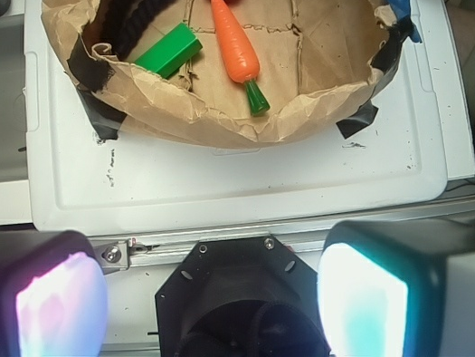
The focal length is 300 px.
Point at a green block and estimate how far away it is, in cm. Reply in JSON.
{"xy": [180, 44], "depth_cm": 26.9}
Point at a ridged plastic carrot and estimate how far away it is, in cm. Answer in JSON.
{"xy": [238, 53], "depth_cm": 26.4}
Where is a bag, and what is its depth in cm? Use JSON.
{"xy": [312, 12], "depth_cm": 28.9}
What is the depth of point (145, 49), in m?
0.29
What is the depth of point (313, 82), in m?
0.28
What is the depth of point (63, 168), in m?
0.29
